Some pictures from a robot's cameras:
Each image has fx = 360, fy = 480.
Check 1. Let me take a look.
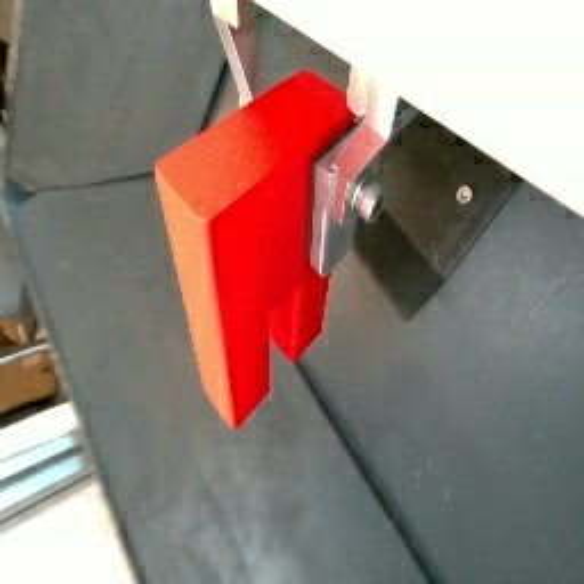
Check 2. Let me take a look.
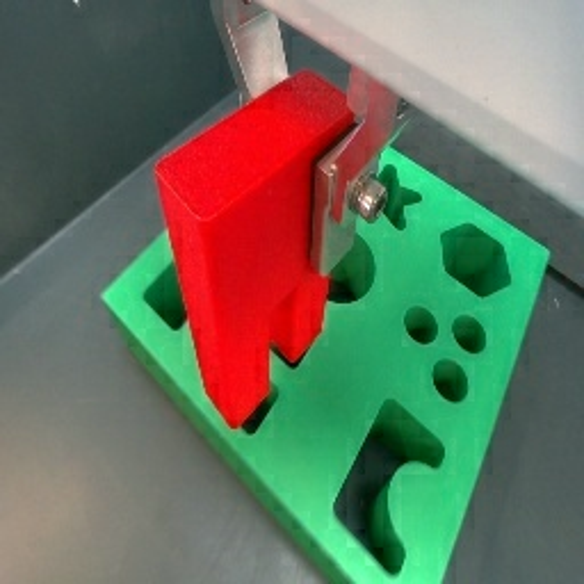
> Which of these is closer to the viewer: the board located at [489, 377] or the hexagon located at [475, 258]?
the board
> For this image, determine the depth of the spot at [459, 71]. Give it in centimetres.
6.5 cm
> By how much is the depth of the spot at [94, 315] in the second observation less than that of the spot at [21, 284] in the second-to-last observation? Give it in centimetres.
58.7 cm
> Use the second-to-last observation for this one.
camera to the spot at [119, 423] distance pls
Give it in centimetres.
36.0 cm
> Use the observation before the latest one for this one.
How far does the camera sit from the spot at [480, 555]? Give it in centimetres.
28.2 cm
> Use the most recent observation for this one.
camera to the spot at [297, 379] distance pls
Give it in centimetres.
21.1 cm
